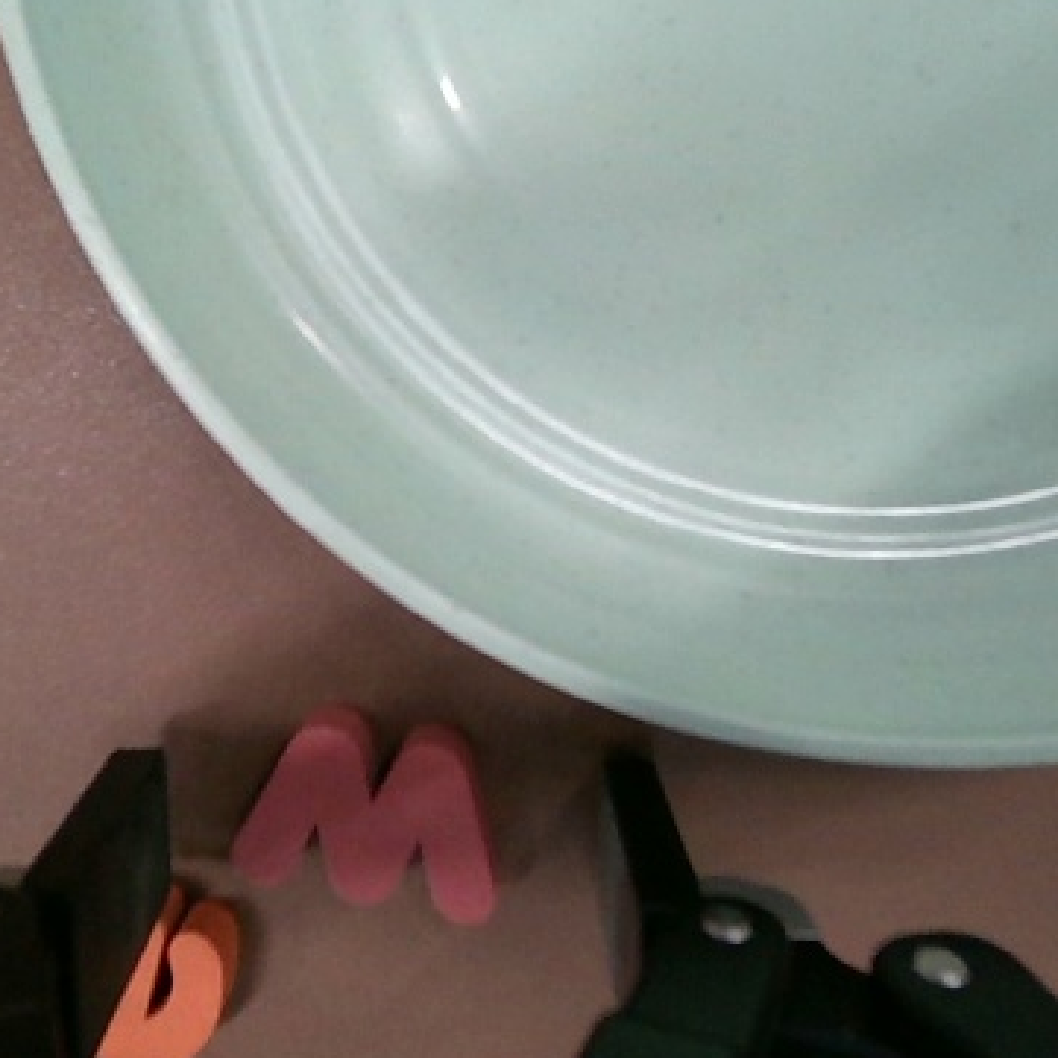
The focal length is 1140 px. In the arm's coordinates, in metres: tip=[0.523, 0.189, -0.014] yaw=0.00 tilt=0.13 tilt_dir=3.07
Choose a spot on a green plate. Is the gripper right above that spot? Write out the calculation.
Green plate: at (397, 426)
Going straight down, the gripper lands at: (386, 812)
Gap right in the picture: about 0.008 m
Gap up in the picture: about 0.060 m
Picture right, in the arm's axes = (cos(yaw), sin(yaw)) = (cos(0.00), sin(0.00)) = (1.000, 0.000)
Picture up, in the arm's axes = (-sin(yaw), cos(yaw)) = (0.000, 1.000)
Move = gap right * picture right + gap up * picture up = 0.008 * (1.000, 0.000) + 0.060 * (0.000, 1.000) = (0.008, 0.060) m
Target = tip + move = (0.523, 0.189) + (0.008, 0.060) = (0.531, 0.249) m
Distance to move = sqrt(0.008^2 + 0.060^2) = 0.061 m
Lined up (within 0.02 m)? 0.061 >= 0.02, so no
